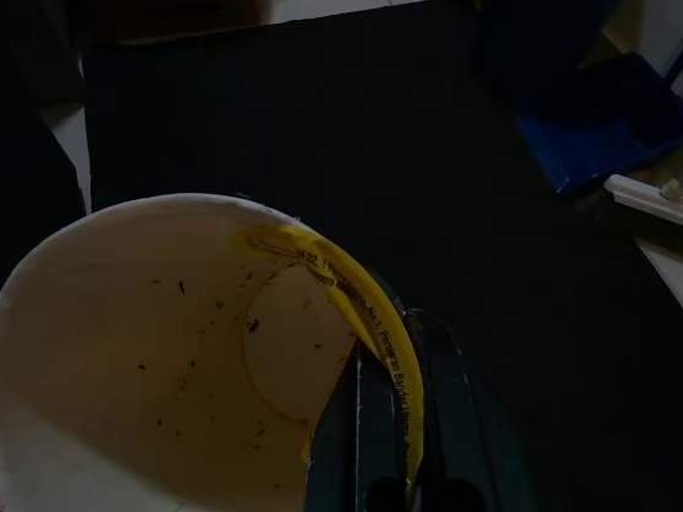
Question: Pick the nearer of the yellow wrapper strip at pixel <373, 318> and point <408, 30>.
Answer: yellow wrapper strip at pixel <373, 318>

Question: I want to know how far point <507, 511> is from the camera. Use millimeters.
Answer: 62

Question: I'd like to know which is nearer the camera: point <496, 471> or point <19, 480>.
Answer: point <496, 471>

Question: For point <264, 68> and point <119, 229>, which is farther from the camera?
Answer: point <264, 68>

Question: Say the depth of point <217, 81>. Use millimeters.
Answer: 859

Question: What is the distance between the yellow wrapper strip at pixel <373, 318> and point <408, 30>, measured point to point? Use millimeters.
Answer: 955

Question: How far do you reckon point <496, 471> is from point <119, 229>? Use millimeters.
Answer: 67

